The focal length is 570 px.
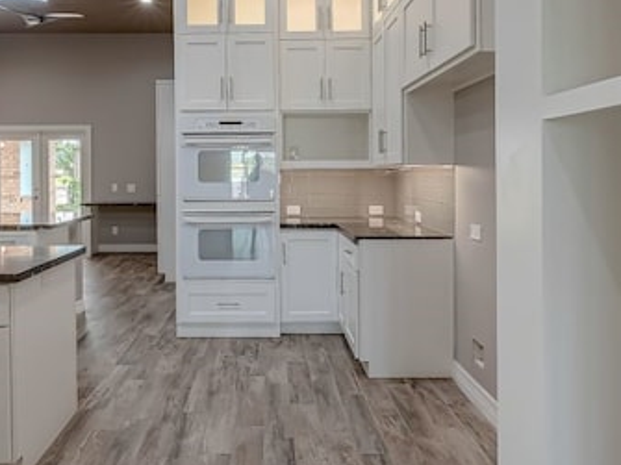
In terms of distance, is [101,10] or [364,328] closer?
[364,328]

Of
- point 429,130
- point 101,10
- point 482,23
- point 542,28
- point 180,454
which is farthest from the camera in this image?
point 101,10

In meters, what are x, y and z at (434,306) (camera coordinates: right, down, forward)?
(0.79, 0.46, 3.86)

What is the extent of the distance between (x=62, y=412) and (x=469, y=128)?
8.99 feet

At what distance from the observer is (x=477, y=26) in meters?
2.33

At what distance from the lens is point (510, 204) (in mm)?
879

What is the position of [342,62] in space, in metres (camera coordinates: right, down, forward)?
(0.25, -1.41, 4.64)

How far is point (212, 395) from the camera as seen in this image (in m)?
3.50

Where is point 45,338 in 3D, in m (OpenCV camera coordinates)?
(-1.25, 0.49, 2.66)

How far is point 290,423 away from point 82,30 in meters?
7.55

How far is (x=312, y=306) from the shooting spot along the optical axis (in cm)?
471

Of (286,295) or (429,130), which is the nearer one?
(429,130)

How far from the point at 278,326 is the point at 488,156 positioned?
7.37 ft

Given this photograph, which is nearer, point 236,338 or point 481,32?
point 481,32

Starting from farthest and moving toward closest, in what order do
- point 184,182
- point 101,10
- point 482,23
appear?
point 101,10 → point 184,182 → point 482,23

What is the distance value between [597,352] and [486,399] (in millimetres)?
2635

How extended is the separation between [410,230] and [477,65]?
5.45ft

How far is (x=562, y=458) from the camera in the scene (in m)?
0.82

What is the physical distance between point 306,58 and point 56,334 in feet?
9.59

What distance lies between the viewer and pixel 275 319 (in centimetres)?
464

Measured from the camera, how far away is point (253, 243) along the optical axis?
457cm

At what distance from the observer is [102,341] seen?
456 cm

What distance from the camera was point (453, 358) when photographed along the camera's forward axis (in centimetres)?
387
